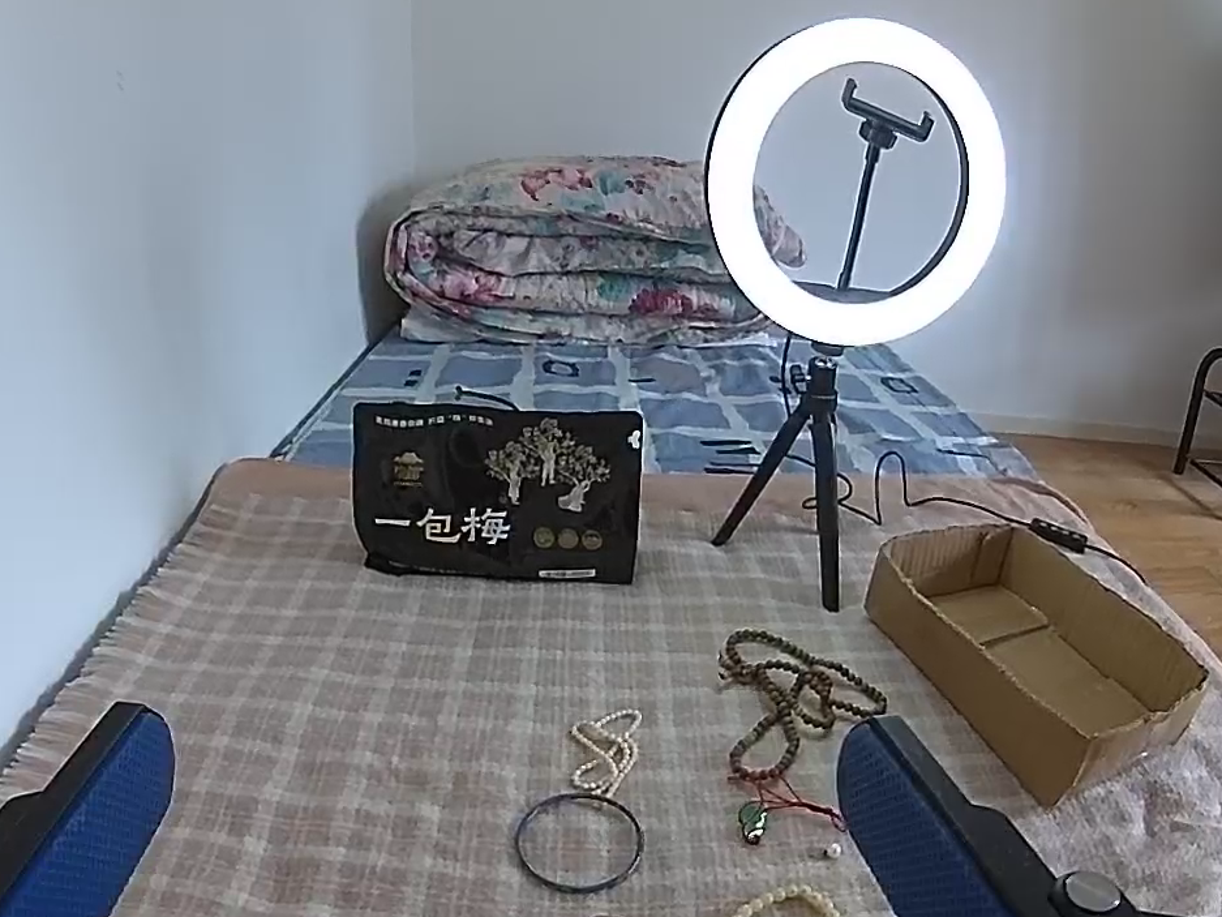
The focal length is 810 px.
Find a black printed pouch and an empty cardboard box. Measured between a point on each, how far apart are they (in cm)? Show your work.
Black printed pouch: pixel (498, 513), depth ~ 65.7 cm
Empty cardboard box: pixel (1037, 663), depth ~ 51.9 cm
Difference across the image ~ 43.9 cm
Depth difference = 65.7 - 51.9 = 13.8 cm
Straight-line distance = sqrt(difference across the image**2 + depth difference**2) = sqrt(43.9**2 + 13.8**2) = 46.0 cm
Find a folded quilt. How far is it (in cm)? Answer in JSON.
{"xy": [574, 252], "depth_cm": 136.9}
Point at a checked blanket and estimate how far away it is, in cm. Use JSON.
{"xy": [287, 708], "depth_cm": 51.4}
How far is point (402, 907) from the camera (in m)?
0.38
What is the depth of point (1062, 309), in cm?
174.9
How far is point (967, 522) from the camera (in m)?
0.75
